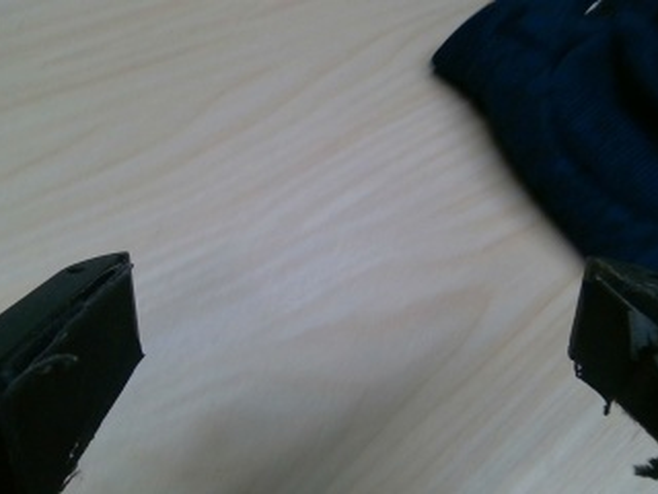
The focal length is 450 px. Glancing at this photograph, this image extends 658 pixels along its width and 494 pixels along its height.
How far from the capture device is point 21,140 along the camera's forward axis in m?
0.171

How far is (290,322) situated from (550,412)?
0.279 ft

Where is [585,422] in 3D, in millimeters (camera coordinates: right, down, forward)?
(78, 54, 139)

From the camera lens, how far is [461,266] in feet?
0.533

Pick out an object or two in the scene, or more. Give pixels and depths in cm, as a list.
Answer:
- ribbed garment [636, 132]: 17.8 cm

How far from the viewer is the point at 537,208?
7.08 inches

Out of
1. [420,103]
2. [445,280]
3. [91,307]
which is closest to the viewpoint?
[91,307]

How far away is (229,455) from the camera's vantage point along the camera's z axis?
0.123 m

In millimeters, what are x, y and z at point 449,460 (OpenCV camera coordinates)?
(35, 61, 129)

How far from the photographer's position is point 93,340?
7.2 cm

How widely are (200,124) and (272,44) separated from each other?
6.3 centimetres

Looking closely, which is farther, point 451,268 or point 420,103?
point 420,103

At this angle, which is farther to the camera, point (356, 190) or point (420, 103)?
point (420, 103)

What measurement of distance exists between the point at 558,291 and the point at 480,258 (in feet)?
0.095

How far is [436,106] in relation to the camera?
20.5 centimetres

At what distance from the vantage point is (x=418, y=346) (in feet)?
0.478

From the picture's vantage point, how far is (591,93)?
185 millimetres
